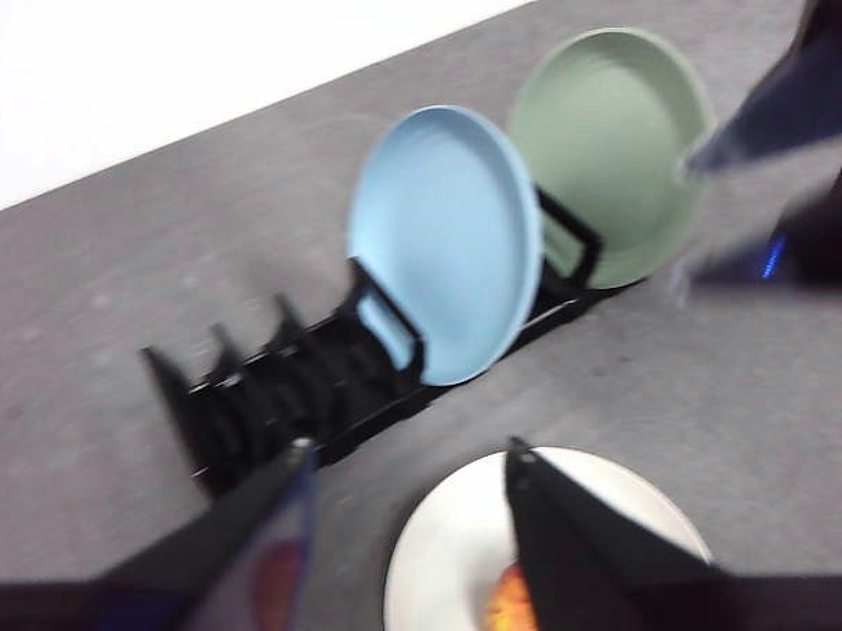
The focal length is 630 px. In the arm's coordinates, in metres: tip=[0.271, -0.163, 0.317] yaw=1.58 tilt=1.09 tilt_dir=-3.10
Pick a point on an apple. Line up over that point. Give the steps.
Apple: at (509, 615)
Going straight down, the gripper lands: below the picture
Offset right in the picture ~ 0.035 m
Offset up in the picture ~ 0.045 m
Picture right, in the arm's axes = (cos(yaw), sin(yaw)) = (cos(1.58), sin(1.58)) = (-0.009, 1.000)
Picture up, in the arm's axes = (-sin(yaw), cos(yaw)) = (-1.000, -0.009)
Move = offset right * picture right + offset up * picture up = 0.035 * (-0.009, 1.000) + 0.045 * (-1.000, -0.009) = (-0.045, 0.035) m
Target = tip + move = (0.271, -0.163) + (-0.045, 0.035) = (0.226, -0.128) m
Length of the move = sqrt((-0.045)**2 + 0.035**2) = 0.057 m
Lined up before moving (within 0.02 m)? 0.057 >= 0.02, so no
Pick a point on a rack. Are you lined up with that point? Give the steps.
Rack: at (263, 401)
Going straight down, the gripper lands: below the picture
Offset right in the picture ~ -0.134 m
Offset up in the picture ~ 0.217 m
Picture right, in the arm's axes = (cos(yaw), sin(yaw)) = (cos(1.58), sin(1.58)) = (-0.009, 1.000)
Picture up, in the arm's axes = (-sin(yaw), cos(yaw)) = (-1.000, -0.009)
Move = offset right * picture right + offset up * picture up = -0.134 * (-0.009, 1.000) + 0.217 * (-1.000, -0.009) = (-0.216, -0.136) m
Target = tip + move = (0.271, -0.163) + (-0.216, -0.136) = (0.055, -0.299) m
Length of the move = sqrt((-0.216)**2 + (-0.136)**2) = 0.255 m
Lined up (within 0.02 m)? 0.255 >= 0.02, so no
